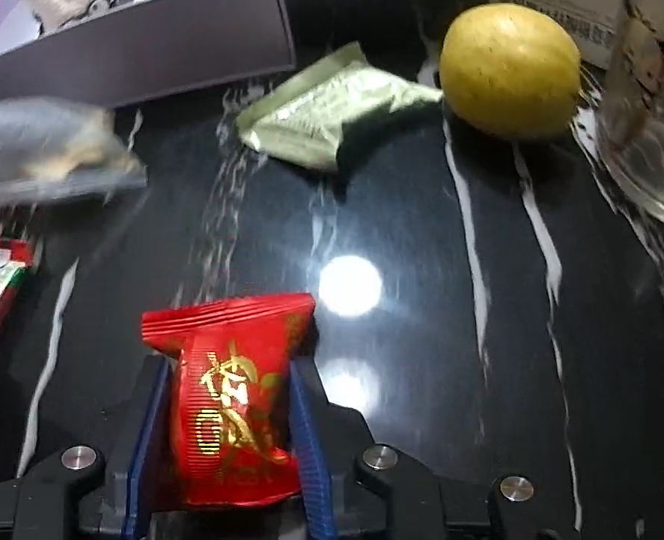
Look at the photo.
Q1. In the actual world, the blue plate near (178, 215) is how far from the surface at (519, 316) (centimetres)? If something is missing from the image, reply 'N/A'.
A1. N/A

Q2. How far is the yellow lemon from me, looking through this camera (centimetres)? If something is missing from the image, reply 'N/A'.
A2. Roughly 14.4 cm.

Q3. Locate the green sachet and estimate the distance from the camera (centimetres). If something is missing from the image, reply 'N/A'.
A3. (333, 107), 18.3 cm

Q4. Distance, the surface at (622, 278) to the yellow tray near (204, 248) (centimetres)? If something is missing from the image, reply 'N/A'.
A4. N/A

